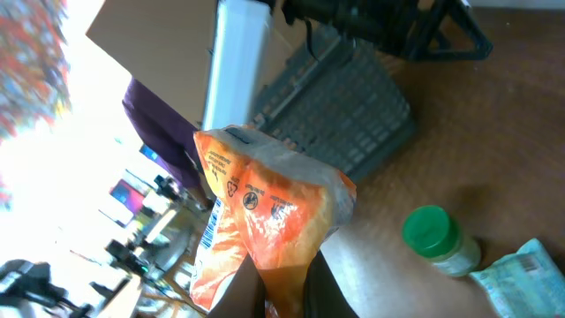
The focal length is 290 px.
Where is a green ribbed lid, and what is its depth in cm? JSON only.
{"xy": [430, 229], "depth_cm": 36.7}
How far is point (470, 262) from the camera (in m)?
0.37
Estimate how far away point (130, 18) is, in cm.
91.8
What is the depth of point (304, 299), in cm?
7.6
